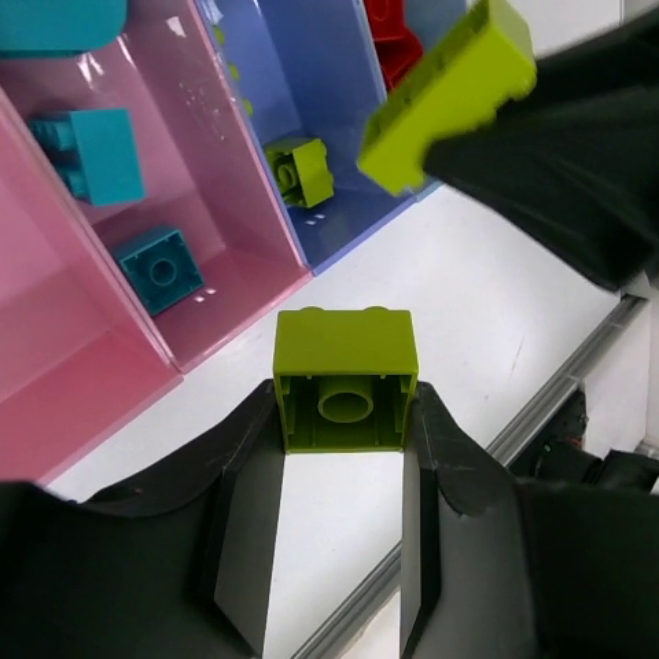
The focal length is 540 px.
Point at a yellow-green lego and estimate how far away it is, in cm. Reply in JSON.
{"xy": [481, 67], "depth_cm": 16.1}
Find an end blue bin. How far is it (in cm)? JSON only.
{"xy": [299, 55], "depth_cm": 27.4}
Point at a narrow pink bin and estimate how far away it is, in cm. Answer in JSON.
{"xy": [41, 357], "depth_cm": 24.8}
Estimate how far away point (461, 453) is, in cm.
9.4
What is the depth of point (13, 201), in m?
0.224
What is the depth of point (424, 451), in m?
0.095
